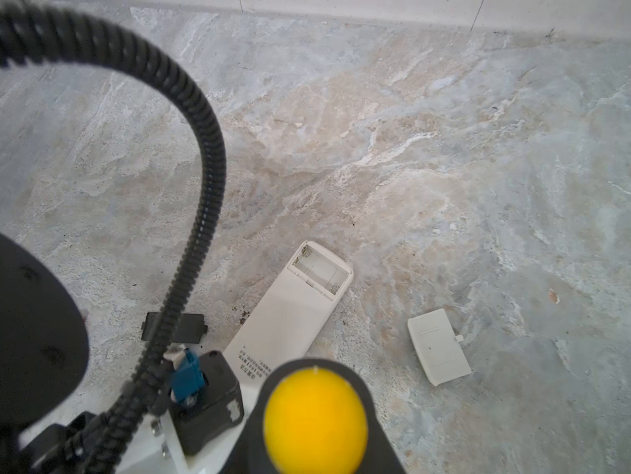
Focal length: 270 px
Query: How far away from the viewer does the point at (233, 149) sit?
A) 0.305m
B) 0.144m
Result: A
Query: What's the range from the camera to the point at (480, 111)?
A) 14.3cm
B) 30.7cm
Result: B
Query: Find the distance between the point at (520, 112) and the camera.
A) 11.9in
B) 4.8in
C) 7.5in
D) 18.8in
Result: A
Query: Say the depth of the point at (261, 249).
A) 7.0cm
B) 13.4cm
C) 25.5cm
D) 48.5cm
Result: C
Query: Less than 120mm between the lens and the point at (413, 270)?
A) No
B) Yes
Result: A
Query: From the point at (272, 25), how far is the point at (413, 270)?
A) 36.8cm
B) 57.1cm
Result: A
